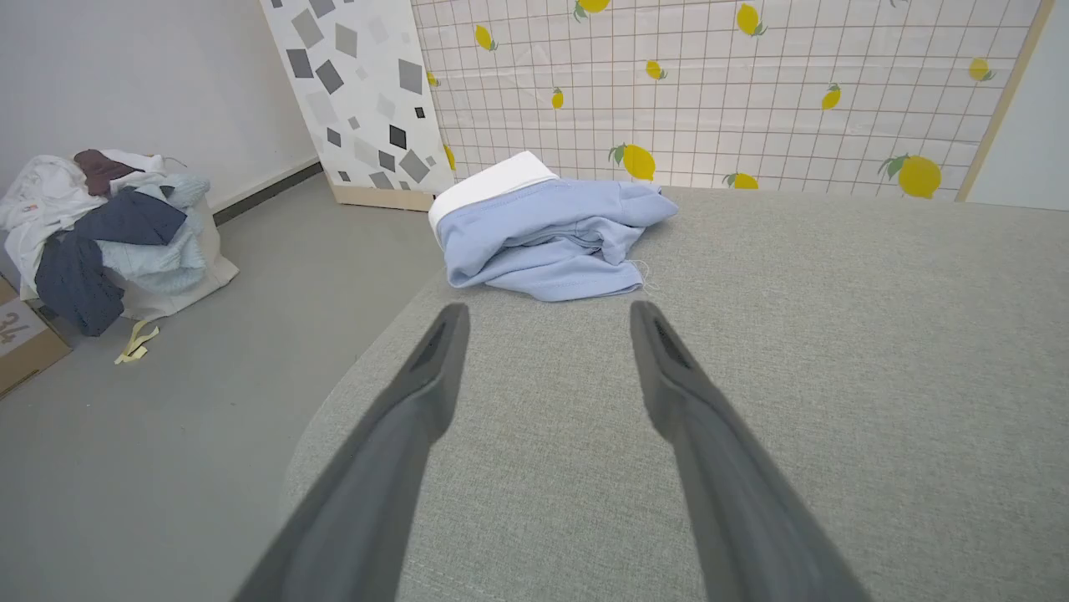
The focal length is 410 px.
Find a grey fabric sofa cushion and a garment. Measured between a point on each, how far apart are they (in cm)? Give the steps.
Grey fabric sofa cushion: at (866, 312), depth ≈ 30.2 cm
Garment: at (539, 241), depth ≈ 38.9 cm
Gap in the image plane ≈ 25.5 cm
Depth gap = 38.9 − 30.2 = 8.7 cm
Distance = √(gap in the image plane² + depth gap²) = √(25.5² + 8.7²) = 26.9 cm
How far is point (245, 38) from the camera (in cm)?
149.4
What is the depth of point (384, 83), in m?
1.162
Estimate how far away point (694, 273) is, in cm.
36.5
